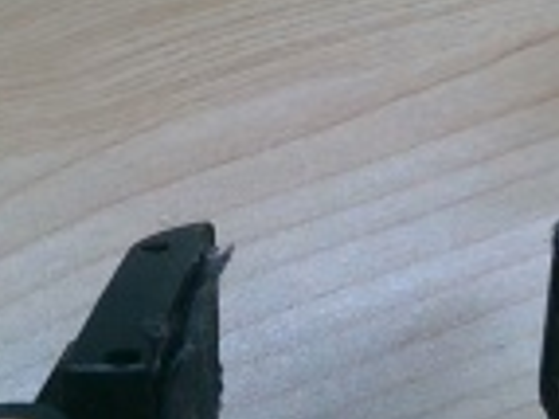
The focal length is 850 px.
Q1. Find the distance between the spot at (263,166) and the camera.
(A) 0.25 m (B) 0.15 m (C) 0.43 m
A1. B

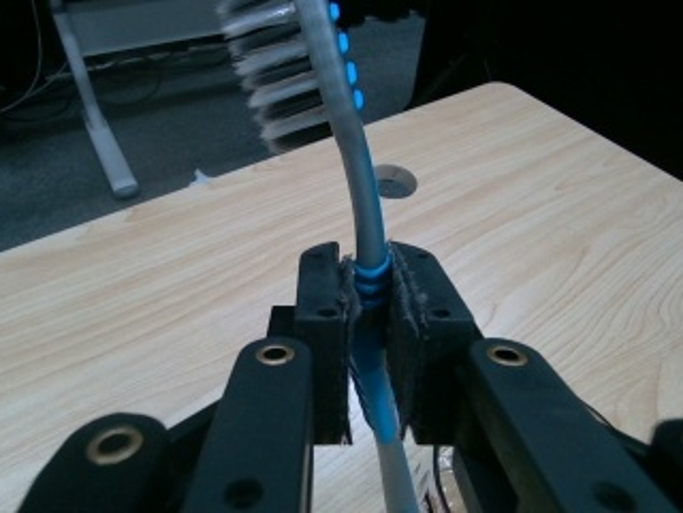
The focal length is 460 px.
Q2. Find the distance between the spot at (159,110) and the camera.
(A) 6.92 m (B) 13.99 m (C) 3.42 m (D) 1.69 m
A2. D

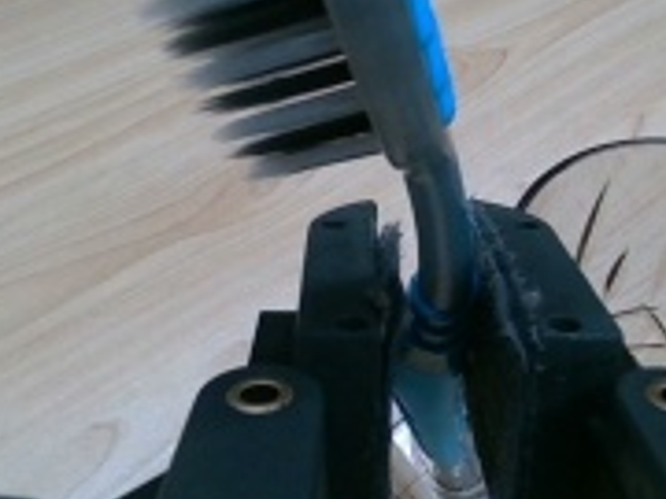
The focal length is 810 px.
Q3. Find the distance between the spot at (523,408) and the camera.
(A) 0.08 m (B) 0.04 m
A3. A

